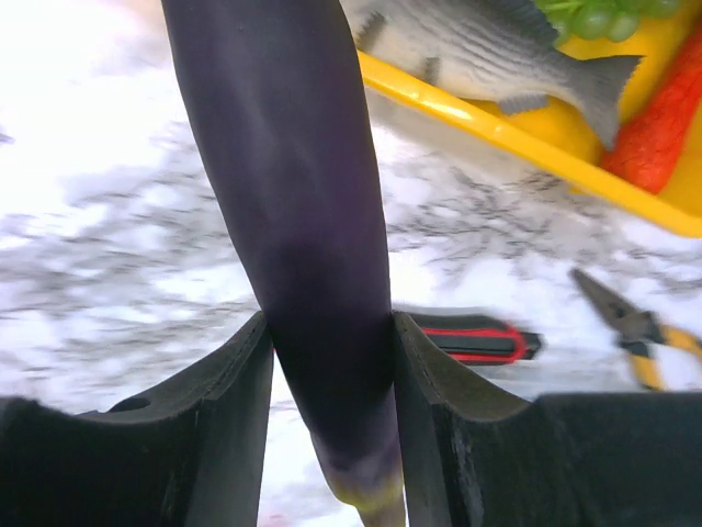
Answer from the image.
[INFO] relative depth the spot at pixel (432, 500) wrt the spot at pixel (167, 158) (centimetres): -16.9
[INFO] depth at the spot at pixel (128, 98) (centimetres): 24.1
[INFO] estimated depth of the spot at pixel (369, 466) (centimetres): 14.3
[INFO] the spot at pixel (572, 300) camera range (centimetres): 30.4
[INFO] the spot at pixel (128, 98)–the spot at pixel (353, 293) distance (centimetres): 20.6
